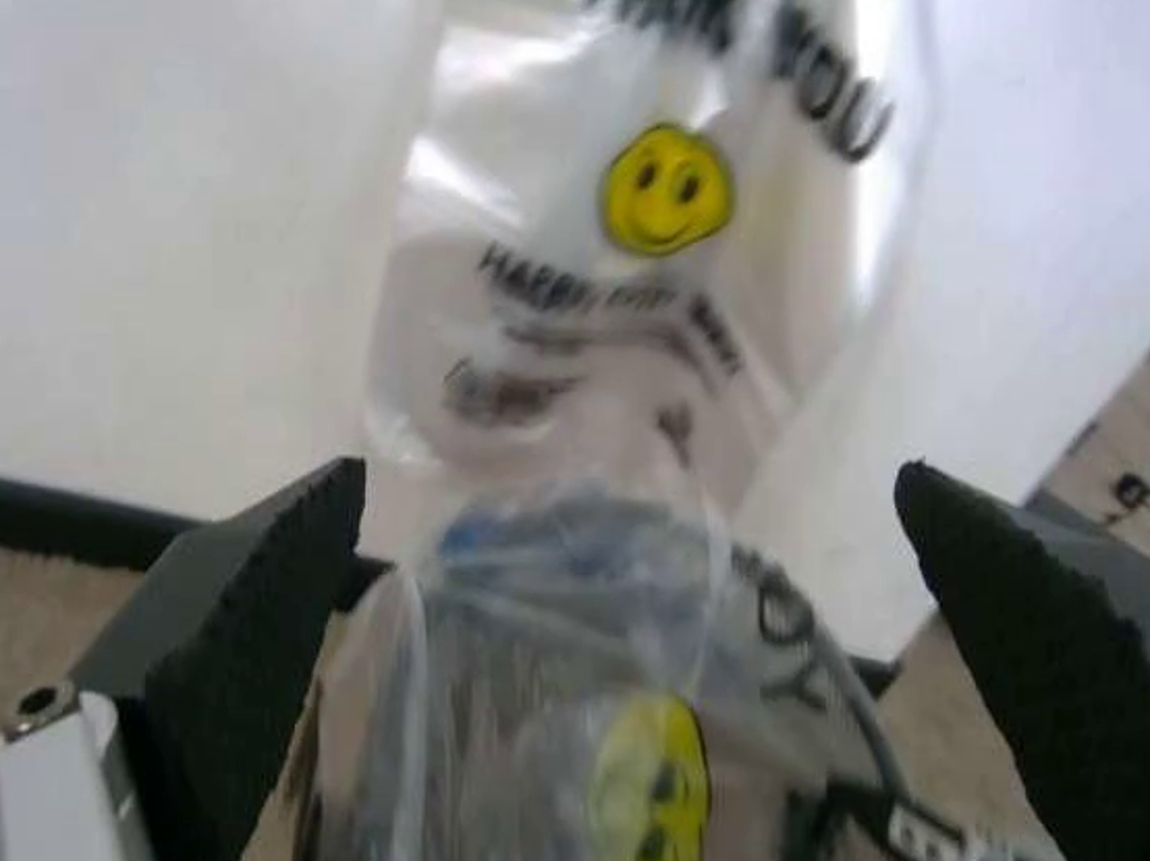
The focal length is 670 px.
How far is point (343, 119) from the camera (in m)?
0.38
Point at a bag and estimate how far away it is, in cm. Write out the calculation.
Pixel: (656, 185)
Opposite edges: (401, 195), (890, 249)
Apparent size = √((890 − 401)² + (249 − 195)²) = 492 px
Physical size ≈ 27.5 cm
Distance from the camera = focal length × physical size ÷ apparent size = 670 × 27.5 ÷ 492 = 37.4 cm
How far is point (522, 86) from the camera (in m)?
0.35
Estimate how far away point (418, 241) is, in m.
0.38
